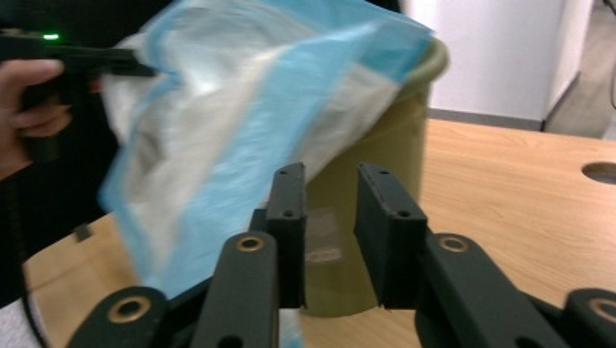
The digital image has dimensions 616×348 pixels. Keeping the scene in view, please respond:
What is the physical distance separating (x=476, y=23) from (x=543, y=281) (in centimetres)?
166.5

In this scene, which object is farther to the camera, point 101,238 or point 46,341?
point 101,238

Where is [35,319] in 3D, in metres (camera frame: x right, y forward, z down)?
(-0.293, 0.350, 0.157)

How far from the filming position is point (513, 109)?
5.515ft

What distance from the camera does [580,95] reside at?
74.57 inches

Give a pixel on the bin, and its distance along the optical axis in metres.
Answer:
(392, 142), 0.216 metres

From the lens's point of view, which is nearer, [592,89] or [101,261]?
[101,261]

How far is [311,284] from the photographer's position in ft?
0.861

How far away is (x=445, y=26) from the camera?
1.678m

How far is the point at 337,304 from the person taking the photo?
10.84 inches

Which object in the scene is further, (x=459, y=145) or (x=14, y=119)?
(x=459, y=145)

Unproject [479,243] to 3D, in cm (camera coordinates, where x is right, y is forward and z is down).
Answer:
(16.9, 32.8, 6.8)

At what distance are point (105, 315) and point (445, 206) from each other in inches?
15.02

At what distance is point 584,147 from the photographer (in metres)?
0.435

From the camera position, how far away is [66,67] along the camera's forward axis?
26.4 cm

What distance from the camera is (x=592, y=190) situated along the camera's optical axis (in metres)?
0.365

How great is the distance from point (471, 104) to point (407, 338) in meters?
1.799
